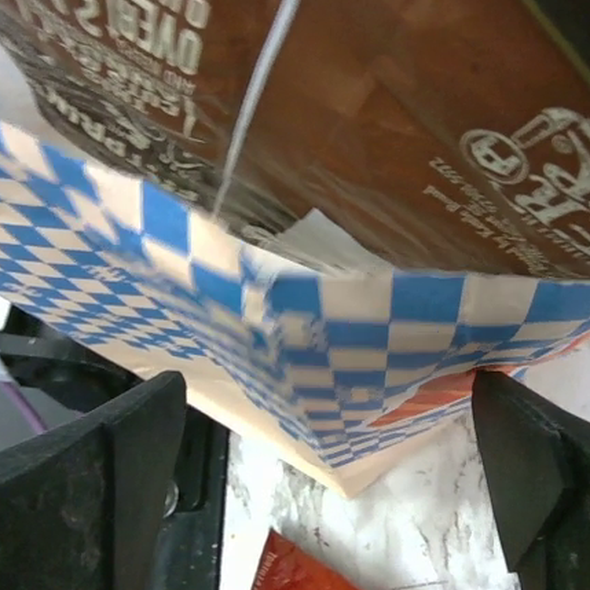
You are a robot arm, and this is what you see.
the brown packet seen at (425, 167) separation from fingertips (mm): 82
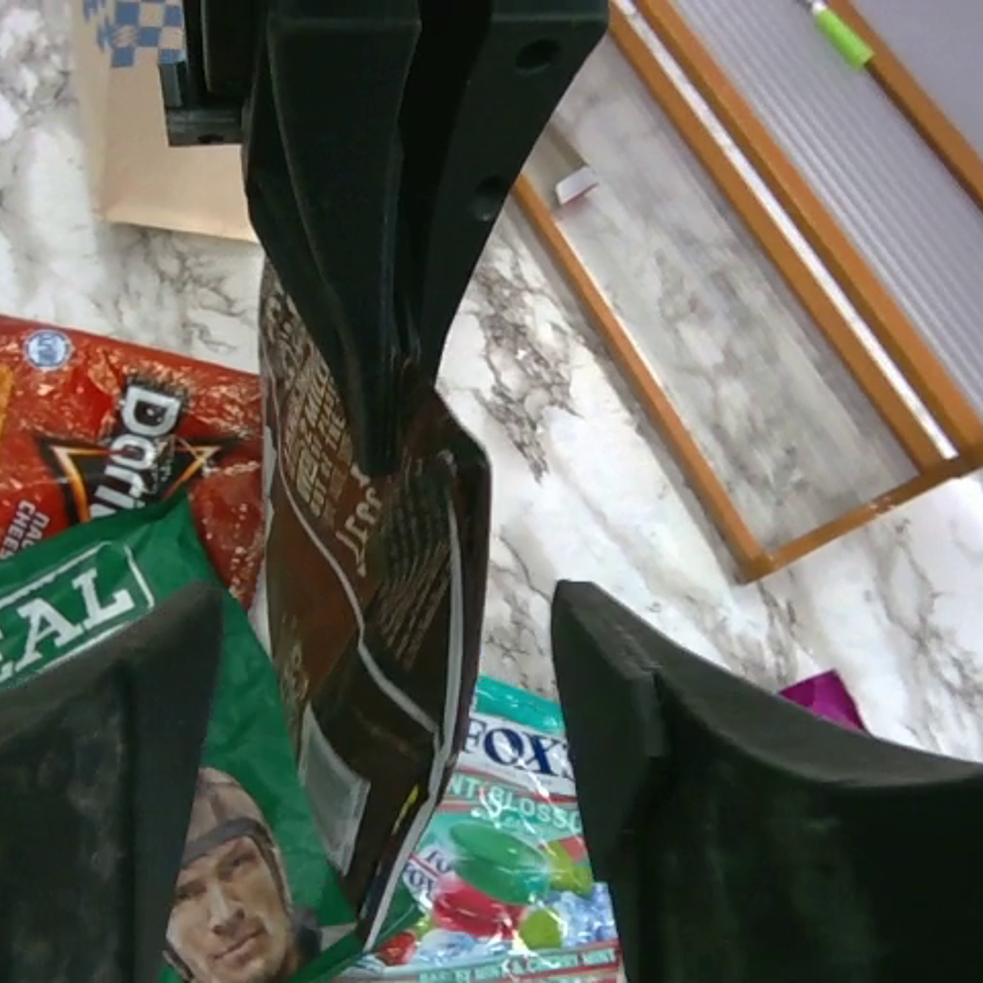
the teal pack seen at (498, 879) separation from fingertips (mm): 278
